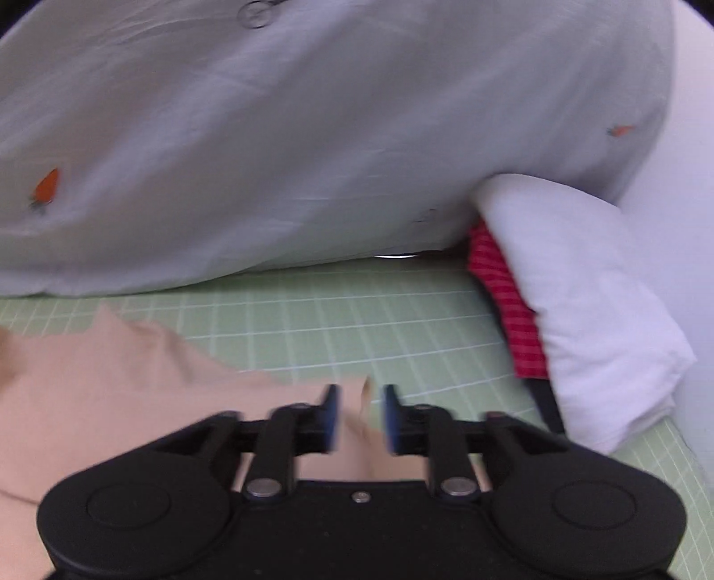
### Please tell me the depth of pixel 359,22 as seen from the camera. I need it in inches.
7.3

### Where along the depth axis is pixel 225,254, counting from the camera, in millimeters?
321

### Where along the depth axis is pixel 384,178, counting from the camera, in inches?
11.9

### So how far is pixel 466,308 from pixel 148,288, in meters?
0.385

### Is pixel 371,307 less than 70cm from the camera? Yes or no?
yes

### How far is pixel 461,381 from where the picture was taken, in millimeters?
315

